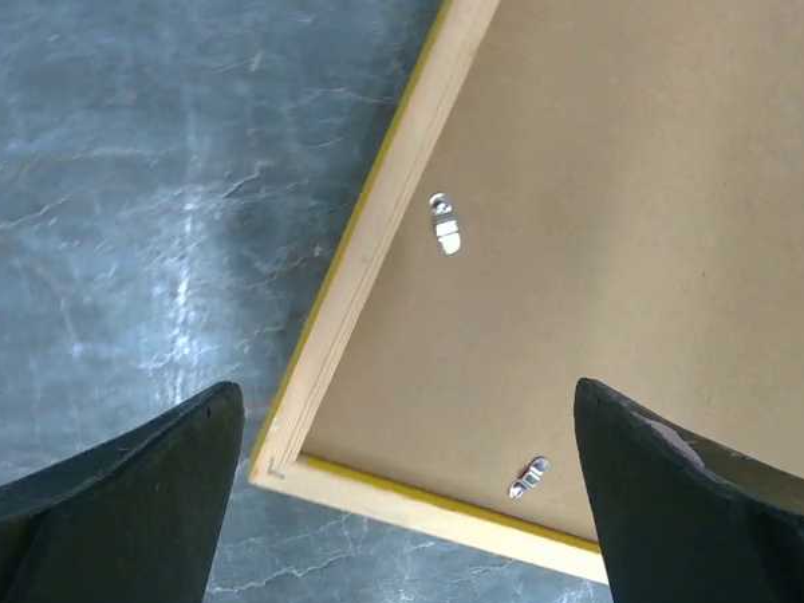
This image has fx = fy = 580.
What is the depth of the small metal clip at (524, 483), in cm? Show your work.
True size ≈ 2.4 cm
Endpoints: (511, 497), (547, 459)
Size in the image = √((547 - 511)² + (497 - 459)²) = 52 px
Depth = focal length · true size / size in the image = 580 · 2.4 / 52 = 26.8 cm
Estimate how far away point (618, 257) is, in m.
0.25
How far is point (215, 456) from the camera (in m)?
0.13
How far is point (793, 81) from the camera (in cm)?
24.5
